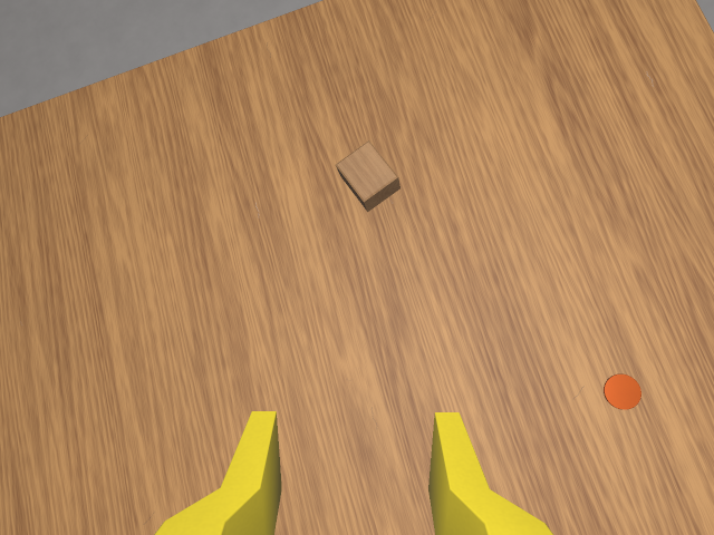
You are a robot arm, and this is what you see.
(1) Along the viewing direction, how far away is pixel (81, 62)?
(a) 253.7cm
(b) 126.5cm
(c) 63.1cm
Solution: b
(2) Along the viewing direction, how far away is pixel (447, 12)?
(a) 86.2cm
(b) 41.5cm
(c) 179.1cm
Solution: b
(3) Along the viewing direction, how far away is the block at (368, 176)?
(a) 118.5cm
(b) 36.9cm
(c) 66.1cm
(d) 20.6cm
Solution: b
